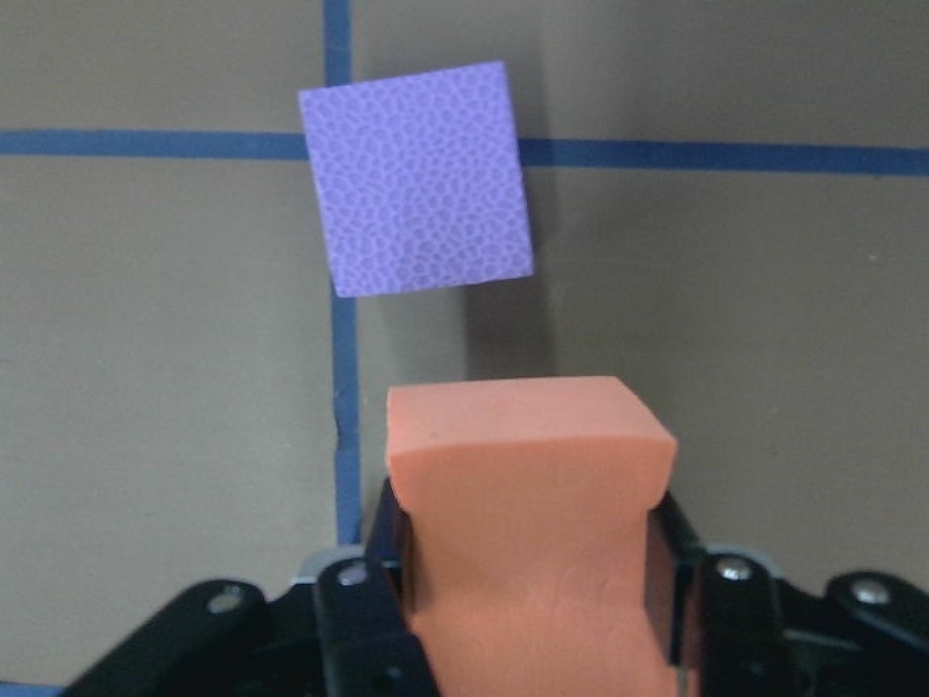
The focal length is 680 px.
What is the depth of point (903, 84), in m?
0.241
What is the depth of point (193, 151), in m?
0.257
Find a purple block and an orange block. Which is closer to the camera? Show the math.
Purple block: at (414, 159), depth ≈ 18.9 cm
Orange block: at (527, 482), depth ≈ 13.6 cm
Compare the depths: 13.6 < 18.9
Closer: orange block
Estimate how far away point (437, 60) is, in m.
0.247
